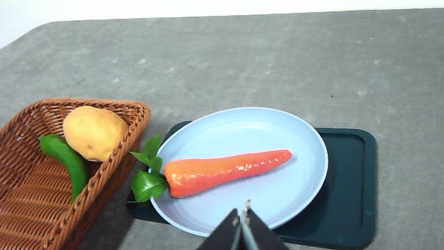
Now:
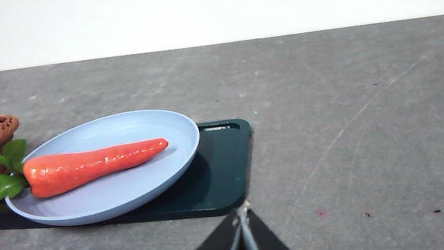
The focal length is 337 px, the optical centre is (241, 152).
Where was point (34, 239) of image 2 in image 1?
[172, 237]
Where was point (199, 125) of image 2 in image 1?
[318, 130]
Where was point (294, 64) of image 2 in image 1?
[421, 55]
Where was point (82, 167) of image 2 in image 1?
[215, 174]
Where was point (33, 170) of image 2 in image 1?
[173, 175]
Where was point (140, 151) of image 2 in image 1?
[266, 162]
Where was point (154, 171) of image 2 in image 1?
[278, 184]
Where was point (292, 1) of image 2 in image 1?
out of view
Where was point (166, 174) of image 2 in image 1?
[290, 190]
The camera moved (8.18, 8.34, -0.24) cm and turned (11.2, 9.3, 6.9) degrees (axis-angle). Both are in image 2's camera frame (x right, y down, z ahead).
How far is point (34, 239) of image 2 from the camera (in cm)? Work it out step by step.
Match in image 1: (172, 237)
Lens distortion: small
Corrected for the turn = (172, 237) rotated by (-11.2, -9.3, -6.9) degrees = (121, 330)
Disparity in y = 330 - 239 = 91 px
Pixels from centre = 330 - 152 = 178 px
Depth = (focal length · move down - pixels from centre · move ahead) / disparity = (337 · 8.34 - 178 · (-0.24)) / 91 = (2810.58 - (-42.72)) / 91 = 2853.3 / 91 = 31.4 cm
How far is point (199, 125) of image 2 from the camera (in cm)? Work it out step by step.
Match in image 1: (318, 130)
Lens distortion: small
Corrected for the turn = (318, 130) rotated by (-11.2, -9.3, -6.9) degrees = (263, 190)
Disparity in y = 190 - 125 = 65 px
Pixels from centre = 190 - 152 = 38 px
Depth = (focal length · move down - pixels from centre · move ahead) / disparity = (337 · 8.34 - 38 · (-0.24)) / 65 = (2810.58 - (-9.12)) / 65 = 2819.7 / 65 = 43.4 cm
